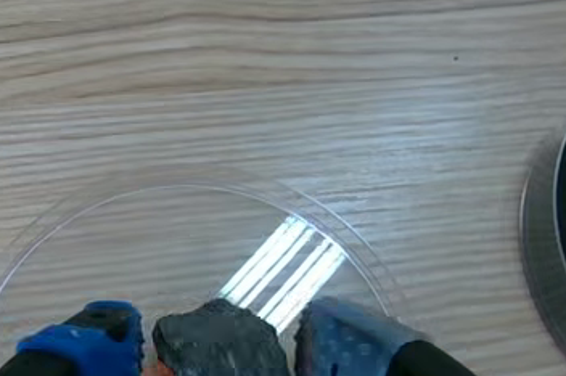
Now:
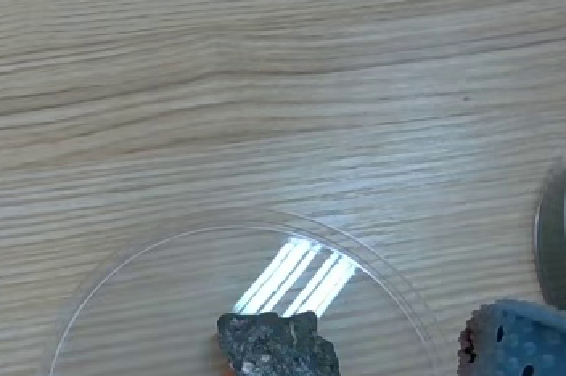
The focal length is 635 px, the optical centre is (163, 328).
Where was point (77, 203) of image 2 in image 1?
[21, 149]
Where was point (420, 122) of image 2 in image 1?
[404, 81]
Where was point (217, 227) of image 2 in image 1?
[174, 183]
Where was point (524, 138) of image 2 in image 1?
[517, 105]
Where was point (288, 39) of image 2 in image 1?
out of view
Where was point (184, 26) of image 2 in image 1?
out of view
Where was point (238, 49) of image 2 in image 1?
out of view
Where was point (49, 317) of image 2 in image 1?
out of view
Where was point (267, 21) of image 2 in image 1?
out of view
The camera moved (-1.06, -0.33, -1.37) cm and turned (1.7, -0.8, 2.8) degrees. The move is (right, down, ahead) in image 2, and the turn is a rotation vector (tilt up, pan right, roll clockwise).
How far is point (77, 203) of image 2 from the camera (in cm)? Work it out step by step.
Same point in image 1: (21, 149)
Lens distortion: small
Corrected for the turn = (21, 149) rotated by (-1.7, 0.8, -2.8) degrees = (23, 177)
Parallax in x = 23 - 77 = -54 px
Pixels from centre = 23 - 163 = -140 px
Depth = (focal length * move right - pixels from centre * move ahead) / parallax = (635 * (-1.06) - (-140) * (-1.37)) / (-54) = (-673.1 - 191.8) / (-54) = -864.9 / (-54) = 16.0 cm
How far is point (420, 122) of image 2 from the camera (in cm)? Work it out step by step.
Same point in image 1: (404, 81)
Lens distortion: small
Corrected for the turn = (404, 81) rotated by (-1.7, 0.8, -2.8) degrees = (400, 90)
Parallax in y = 90 - 122 = -32 px
Pixels from centre = 90 - 328 = -238 px
Depth = (focal length * move down - pixels from centre * move ahead) / parallax = (635 * (-0.33) - (-238) * (-1.37)) / (-32) = (-209.55 - 326.06) / (-32) = -535.61 / (-32) = 16.7 cm
